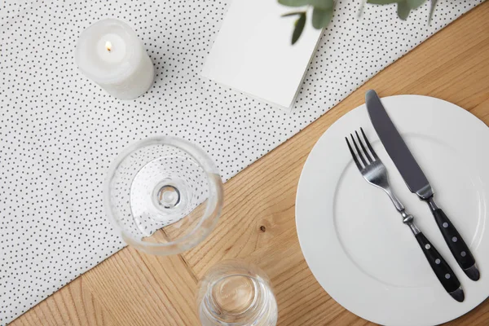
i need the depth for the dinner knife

Roughly 73.9cm

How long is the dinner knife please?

Roughly 20.7cm

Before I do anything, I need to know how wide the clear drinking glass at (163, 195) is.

Roughly 11.1cm

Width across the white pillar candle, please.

Roughly 5.9cm

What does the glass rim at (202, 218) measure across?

Roughly 10.9cm

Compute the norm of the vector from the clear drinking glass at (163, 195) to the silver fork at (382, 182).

Roughly 21.3cm

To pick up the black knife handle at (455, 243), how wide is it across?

Roughly 1.6cm

